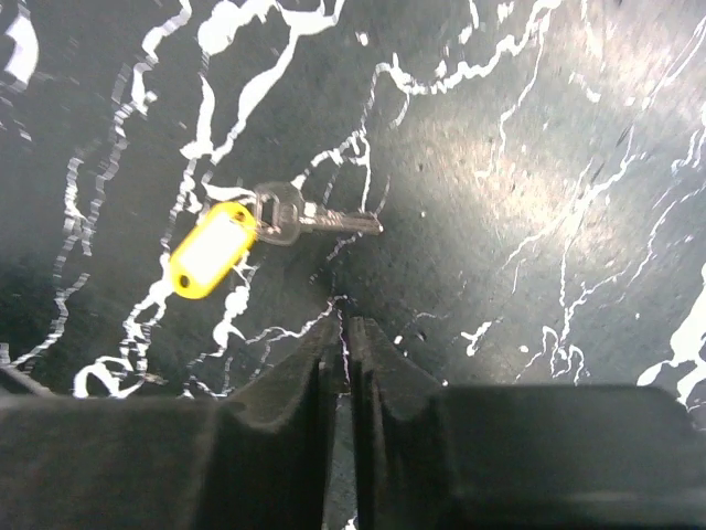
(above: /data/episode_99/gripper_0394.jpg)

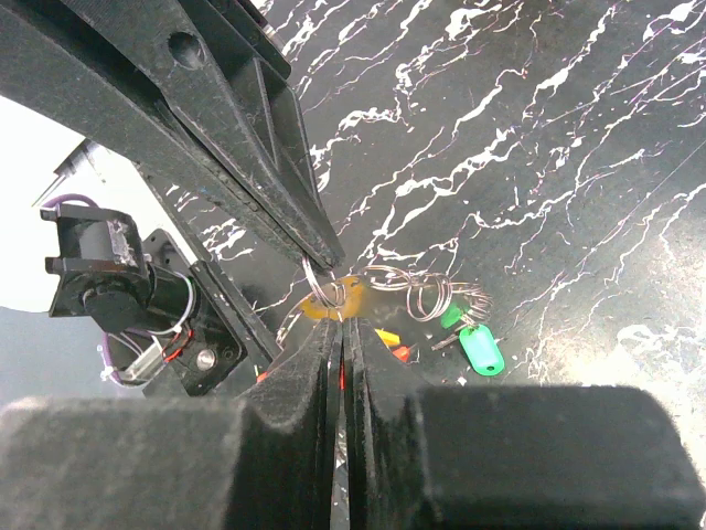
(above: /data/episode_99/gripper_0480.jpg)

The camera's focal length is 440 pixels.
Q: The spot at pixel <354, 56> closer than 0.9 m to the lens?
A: yes
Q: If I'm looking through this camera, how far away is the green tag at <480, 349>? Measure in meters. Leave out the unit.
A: 0.322
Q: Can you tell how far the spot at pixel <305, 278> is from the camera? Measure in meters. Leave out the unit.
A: 0.408
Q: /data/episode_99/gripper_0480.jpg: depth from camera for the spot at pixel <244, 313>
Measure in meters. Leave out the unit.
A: 0.419
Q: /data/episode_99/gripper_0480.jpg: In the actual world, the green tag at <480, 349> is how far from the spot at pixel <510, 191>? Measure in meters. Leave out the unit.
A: 0.137
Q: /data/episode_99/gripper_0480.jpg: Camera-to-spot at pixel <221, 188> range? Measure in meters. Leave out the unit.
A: 0.132
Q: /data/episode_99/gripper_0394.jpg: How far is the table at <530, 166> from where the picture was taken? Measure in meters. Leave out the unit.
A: 0.164
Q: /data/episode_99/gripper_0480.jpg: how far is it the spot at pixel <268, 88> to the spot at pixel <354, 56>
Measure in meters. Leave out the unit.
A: 0.353
